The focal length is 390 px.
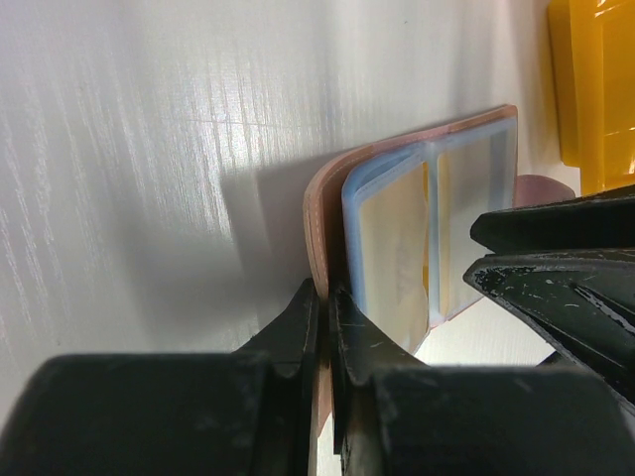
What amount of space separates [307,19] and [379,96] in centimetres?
4.0

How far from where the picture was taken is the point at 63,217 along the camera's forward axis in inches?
3.79

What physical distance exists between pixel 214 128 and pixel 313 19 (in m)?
0.05

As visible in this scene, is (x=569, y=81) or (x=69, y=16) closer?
(x=69, y=16)

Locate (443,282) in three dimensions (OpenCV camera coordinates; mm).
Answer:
(58, 21, 185)

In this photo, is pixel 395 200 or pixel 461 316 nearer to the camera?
pixel 395 200

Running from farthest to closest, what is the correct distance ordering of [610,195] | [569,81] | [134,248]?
[569,81]
[610,195]
[134,248]

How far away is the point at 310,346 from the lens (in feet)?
0.27

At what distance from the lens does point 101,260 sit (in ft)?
0.34

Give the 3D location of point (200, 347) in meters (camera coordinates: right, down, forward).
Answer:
(-0.041, 0.036, 0.129)

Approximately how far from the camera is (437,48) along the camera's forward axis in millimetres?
158

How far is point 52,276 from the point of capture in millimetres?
98

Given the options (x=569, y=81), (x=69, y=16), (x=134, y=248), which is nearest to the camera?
(x=69, y=16)

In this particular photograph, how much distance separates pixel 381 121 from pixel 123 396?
0.14m

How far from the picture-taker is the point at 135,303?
4.42 inches

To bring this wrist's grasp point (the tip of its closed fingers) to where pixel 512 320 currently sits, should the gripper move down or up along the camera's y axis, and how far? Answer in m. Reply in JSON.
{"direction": "down", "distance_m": 0.038}

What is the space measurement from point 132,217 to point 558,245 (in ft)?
0.53

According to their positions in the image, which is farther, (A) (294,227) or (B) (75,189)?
(A) (294,227)

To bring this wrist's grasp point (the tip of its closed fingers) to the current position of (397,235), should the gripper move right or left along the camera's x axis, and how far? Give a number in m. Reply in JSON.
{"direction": "right", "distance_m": 0.027}

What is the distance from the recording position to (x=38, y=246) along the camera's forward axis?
0.310 feet

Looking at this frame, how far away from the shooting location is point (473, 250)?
0.20 m

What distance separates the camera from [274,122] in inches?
4.87

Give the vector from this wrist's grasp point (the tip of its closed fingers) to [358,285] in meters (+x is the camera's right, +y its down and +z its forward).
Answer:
(0.011, -0.004, -0.020)

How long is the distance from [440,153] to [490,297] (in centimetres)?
6.2

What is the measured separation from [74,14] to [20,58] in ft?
0.05

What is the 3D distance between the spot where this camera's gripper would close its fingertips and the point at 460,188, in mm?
79

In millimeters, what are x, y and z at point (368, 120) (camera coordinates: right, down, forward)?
(17, -45, 146)
